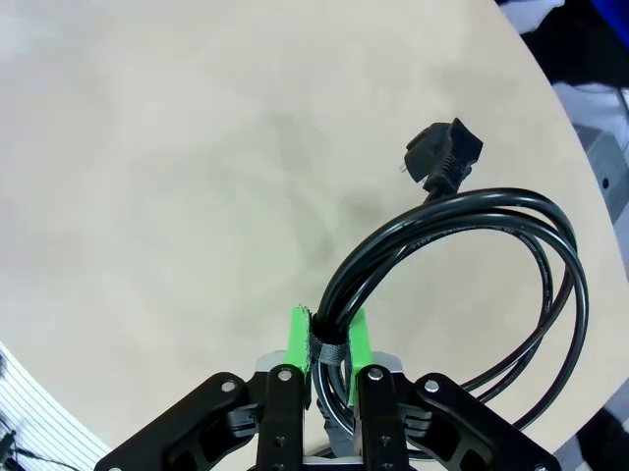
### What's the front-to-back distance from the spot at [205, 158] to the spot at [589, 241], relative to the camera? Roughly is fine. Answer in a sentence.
Taking the spot at [205, 158] as the reference, the spot at [589, 241] is farther away by 4cm.

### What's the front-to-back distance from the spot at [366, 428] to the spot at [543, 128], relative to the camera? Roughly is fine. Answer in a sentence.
Taking the spot at [366, 428] as the reference, the spot at [543, 128] is farther away by 18cm.

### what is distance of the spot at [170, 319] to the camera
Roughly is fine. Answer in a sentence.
The photo places the spot at [170, 319] at a depth of 28cm.

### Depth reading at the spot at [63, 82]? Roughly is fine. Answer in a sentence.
From the lens, the spot at [63, 82] is about 22cm away.

